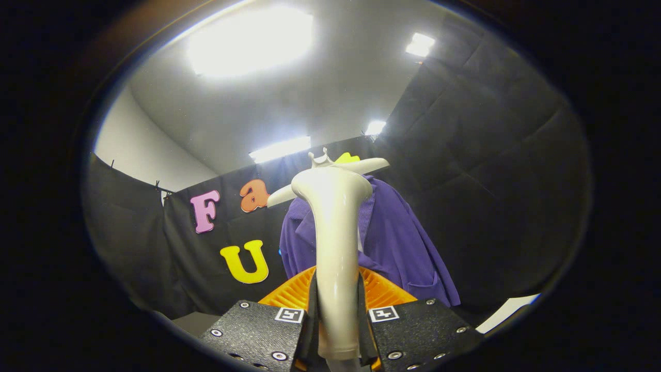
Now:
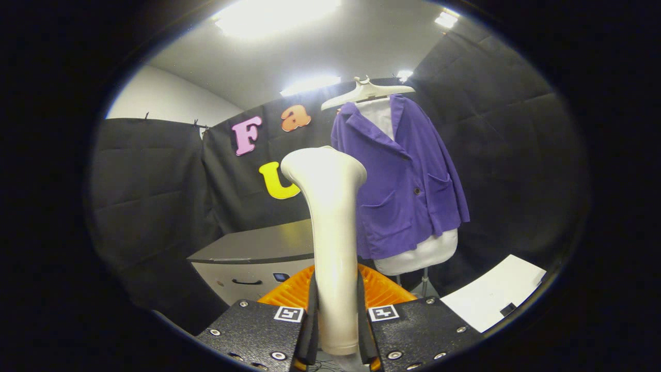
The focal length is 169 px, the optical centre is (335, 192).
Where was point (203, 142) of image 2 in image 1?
[163, 209]
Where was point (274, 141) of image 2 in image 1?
[233, 222]
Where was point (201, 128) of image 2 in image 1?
[163, 192]
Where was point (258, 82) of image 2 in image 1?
[228, 142]
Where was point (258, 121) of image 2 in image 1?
[216, 196]
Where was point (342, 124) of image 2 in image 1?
[291, 231]
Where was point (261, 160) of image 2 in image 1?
[221, 243]
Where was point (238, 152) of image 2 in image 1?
[197, 229]
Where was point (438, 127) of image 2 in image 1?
[415, 192]
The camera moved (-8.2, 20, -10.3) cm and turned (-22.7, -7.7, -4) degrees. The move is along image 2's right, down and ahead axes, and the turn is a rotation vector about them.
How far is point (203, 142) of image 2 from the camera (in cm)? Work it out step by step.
Same point in image 1: (163, 209)
Lens distortion: too large to triangulate
Estimated depth: about 104.3 cm
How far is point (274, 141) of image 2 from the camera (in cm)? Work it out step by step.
Same point in image 1: (233, 222)
Lens distortion: too large to triangulate
Estimated depth: about 109.8 cm
